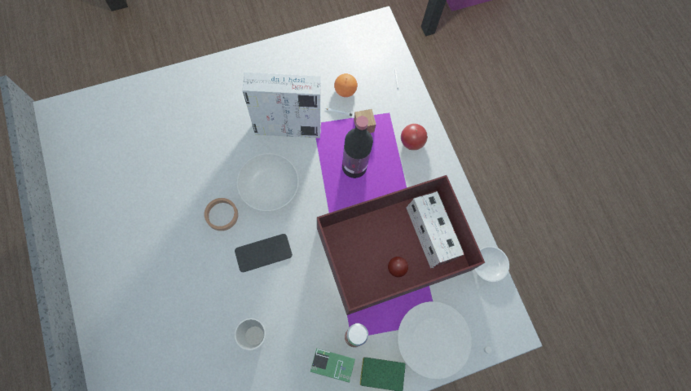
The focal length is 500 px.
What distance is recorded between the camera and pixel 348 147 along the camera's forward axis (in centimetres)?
133.0

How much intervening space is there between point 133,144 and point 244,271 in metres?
0.519

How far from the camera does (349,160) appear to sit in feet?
4.563

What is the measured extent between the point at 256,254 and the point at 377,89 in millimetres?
645

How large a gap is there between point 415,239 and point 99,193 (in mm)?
925

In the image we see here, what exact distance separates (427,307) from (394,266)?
0.479 ft

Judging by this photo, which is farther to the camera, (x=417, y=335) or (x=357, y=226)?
(x=357, y=226)

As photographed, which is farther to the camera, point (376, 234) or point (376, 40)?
point (376, 40)

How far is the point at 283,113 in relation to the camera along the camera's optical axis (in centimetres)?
139.6

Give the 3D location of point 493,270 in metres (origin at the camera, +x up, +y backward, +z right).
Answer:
(-0.215, -1.434, 0.421)

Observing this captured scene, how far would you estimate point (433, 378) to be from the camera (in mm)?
1326

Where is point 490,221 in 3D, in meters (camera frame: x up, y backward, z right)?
(-0.130, -2.471, 0.713)

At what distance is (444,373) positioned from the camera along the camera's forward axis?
1.332 meters

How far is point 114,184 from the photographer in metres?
1.466

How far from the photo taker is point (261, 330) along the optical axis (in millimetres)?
1354

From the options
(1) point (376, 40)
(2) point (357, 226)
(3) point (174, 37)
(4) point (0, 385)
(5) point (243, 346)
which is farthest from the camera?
(3) point (174, 37)

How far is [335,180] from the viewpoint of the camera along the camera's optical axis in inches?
59.10
